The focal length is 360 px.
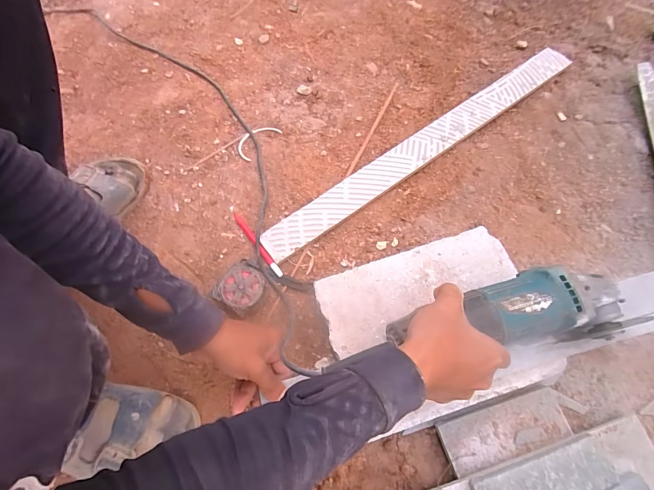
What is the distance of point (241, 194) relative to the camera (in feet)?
1.990

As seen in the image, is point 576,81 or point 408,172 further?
point 576,81

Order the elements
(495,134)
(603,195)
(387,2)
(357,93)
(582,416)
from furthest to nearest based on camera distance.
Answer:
(387,2) > (357,93) > (495,134) > (603,195) > (582,416)

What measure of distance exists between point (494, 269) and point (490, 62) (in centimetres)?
53.6

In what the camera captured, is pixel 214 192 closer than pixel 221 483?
No

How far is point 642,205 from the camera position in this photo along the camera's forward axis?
1.876 feet

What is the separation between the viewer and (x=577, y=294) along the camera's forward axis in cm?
35.1

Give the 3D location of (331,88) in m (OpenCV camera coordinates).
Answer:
(0.009, -0.319, 0.729)

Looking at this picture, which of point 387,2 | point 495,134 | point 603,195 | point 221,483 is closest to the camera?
point 221,483

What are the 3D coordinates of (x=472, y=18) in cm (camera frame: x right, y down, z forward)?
(34.2, -53.4, 84.5)

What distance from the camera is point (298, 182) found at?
61.7 cm

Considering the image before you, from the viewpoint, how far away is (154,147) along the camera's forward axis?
67.4 cm

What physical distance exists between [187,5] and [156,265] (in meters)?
0.803

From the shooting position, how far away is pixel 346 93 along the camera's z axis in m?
0.719

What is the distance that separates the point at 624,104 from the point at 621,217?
10.47 inches

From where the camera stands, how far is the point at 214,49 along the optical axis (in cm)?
78.3

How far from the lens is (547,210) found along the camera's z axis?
580 mm

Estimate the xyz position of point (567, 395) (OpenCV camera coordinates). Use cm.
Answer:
(30.6, 19.1, 45.7)

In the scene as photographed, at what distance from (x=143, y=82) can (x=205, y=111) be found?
165 mm

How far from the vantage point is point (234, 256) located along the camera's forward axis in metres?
0.557

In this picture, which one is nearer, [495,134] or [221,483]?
[221,483]

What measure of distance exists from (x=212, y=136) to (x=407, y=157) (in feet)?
1.188

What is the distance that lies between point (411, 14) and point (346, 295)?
0.742 meters
